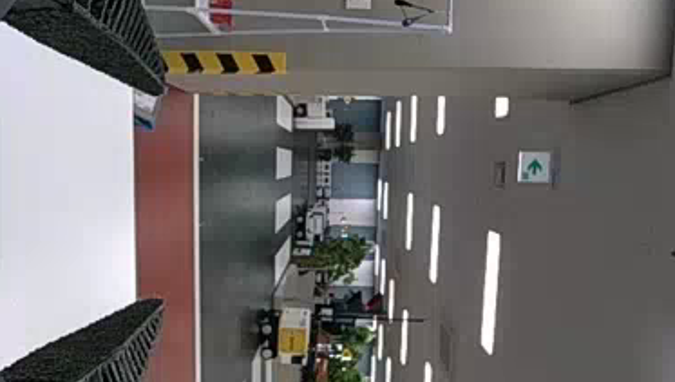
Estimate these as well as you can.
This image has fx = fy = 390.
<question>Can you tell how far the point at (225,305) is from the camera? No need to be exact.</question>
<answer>3.9 m</answer>
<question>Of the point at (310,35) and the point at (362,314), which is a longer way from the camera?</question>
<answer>the point at (362,314)</answer>
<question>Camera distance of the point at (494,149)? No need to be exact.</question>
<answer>4.2 m</answer>
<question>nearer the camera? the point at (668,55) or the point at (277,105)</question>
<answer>the point at (668,55)</answer>
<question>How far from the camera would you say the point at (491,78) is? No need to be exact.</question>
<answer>2.2 m</answer>
